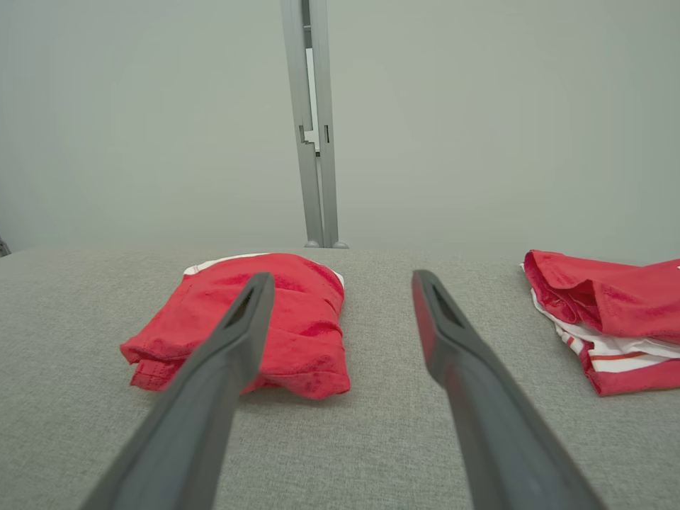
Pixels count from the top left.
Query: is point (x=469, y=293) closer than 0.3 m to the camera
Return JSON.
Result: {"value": false}
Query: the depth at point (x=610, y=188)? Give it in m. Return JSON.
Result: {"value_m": 0.683}
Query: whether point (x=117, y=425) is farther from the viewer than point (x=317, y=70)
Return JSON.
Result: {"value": false}
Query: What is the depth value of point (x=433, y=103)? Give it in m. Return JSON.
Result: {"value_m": 0.670}
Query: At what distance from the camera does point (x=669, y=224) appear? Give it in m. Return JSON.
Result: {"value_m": 0.692}
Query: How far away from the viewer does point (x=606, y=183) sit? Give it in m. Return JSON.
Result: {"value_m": 0.681}
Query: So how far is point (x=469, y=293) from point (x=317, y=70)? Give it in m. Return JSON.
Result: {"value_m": 0.537}
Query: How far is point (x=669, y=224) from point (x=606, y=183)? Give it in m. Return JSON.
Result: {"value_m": 0.160}
